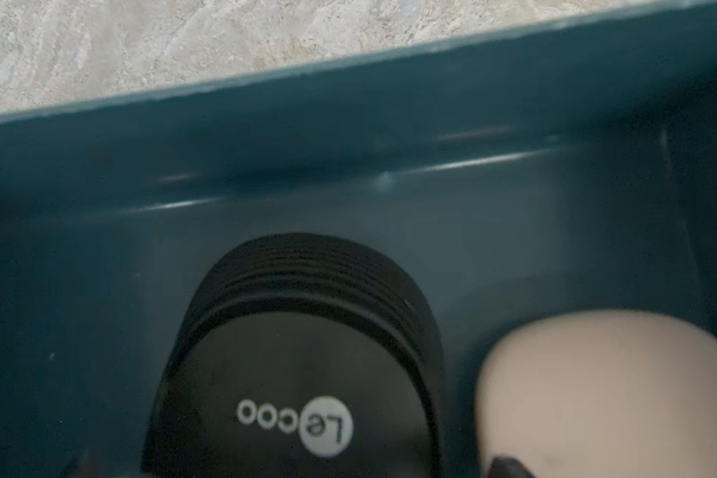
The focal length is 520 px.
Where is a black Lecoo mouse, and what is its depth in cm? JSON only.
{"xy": [294, 451], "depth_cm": 9.6}
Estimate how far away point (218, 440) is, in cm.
9.8
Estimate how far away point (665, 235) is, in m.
0.12
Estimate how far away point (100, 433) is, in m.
0.13
